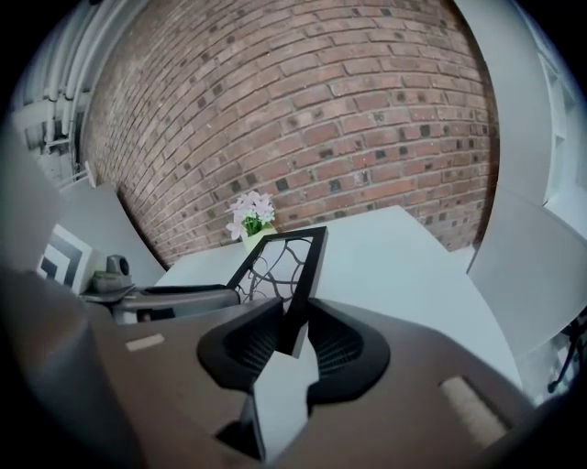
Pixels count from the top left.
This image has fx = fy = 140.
Camera-to-surface at (230, 321) range? I need it in cm. Tell me briefly.
Answer: The depth is 6.4 centimetres.
Along the viewing direction, how far away is the surface at (326, 208)? I need it in cm. Tell me briefly.
Answer: Roughly 49.4 centimetres.
Depth-wise, which is further back, the surface at (239, 224) or the surface at (275, 242)? Tell me briefly.
Answer: The surface at (239, 224) is deeper.
Which is nearer to us in this shot, the surface at (376, 189) or the surface at (239, 311)? Tell me briefly.
Answer: the surface at (239, 311)
Depth to the surface at (398, 163), please. I need it in cm. Tell me briefly.
Answer: Its depth is about 37.2 centimetres.
